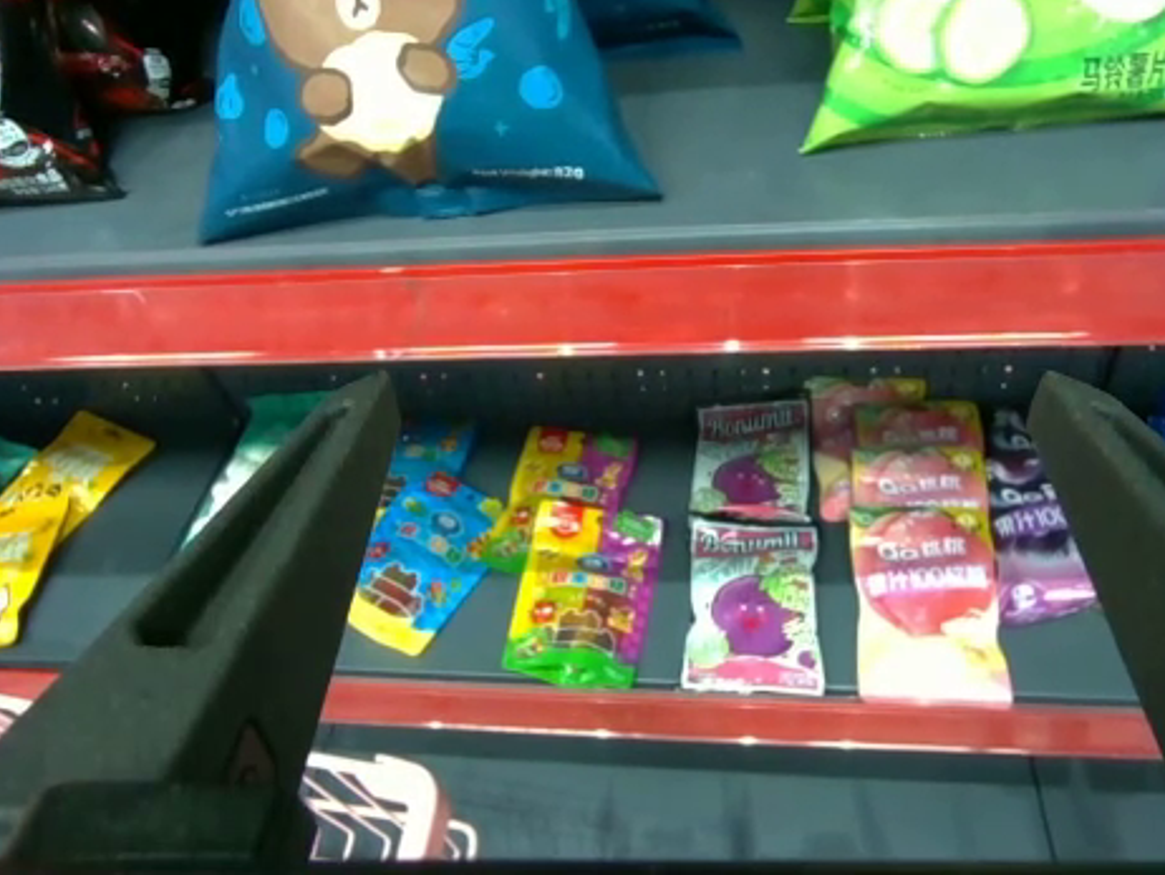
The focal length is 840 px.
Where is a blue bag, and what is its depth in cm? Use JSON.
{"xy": [414, 104], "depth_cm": 32.7}
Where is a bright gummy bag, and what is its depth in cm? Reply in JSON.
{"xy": [987, 46], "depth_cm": 34.6}
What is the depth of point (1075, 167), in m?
0.343
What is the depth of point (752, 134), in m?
0.395
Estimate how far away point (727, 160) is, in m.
0.379
